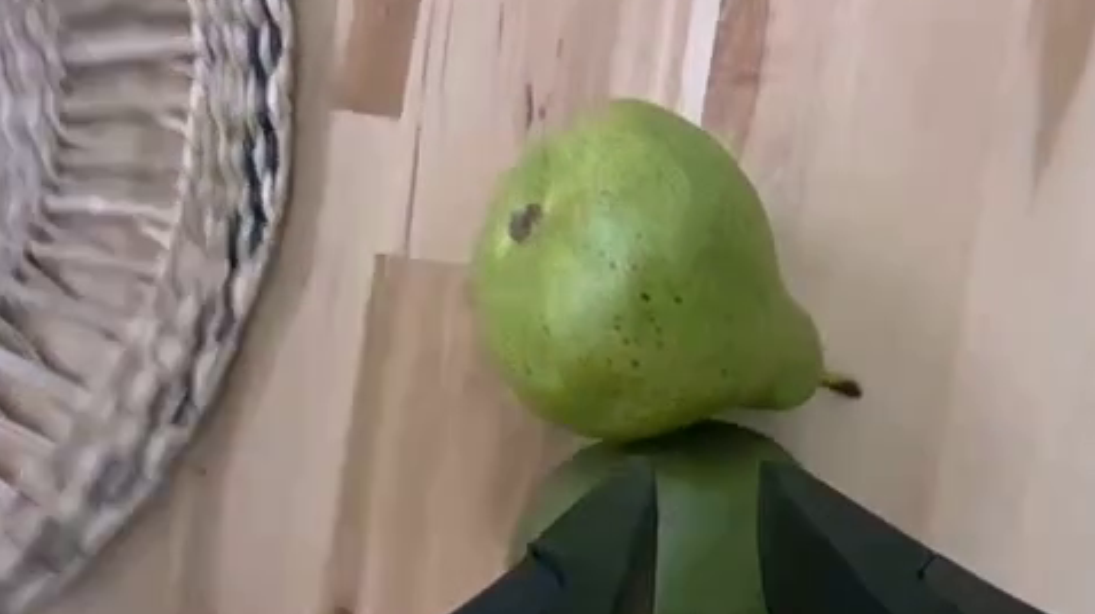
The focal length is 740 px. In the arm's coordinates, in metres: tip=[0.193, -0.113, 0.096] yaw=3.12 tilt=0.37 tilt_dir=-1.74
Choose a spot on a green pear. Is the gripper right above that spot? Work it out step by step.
Green pear: pixel (649, 328)
Going straight down, the gripper lands at: (678, 451)
Gap right in the image ≈ -0.008 m
Gap up in the image ≈ 0.028 m
Image right, in the arm's axes = (cos(yaw), sin(yaw)) = (cos(3.12), sin(3.12)) = (-1.000, 0.022)
Image up, in the arm's axes = (-sin(yaw), cos(yaw)) = (-0.022, -1.000)
Move = gap right * image right + gap up * image up = -0.008 * (-1.000, 0.022) + 0.028 * (-0.022, -1.000) = (0.007, -0.028) m
New position = tip + move = (0.193, -0.113) + (0.007, -0.028) = (0.200, -0.141) m
Distance to move = sqrt(0.007^2 + (-0.028)^2) = 0.029 m
Lined up (within 0.02 m)? 0.029 >= 0.02, so no
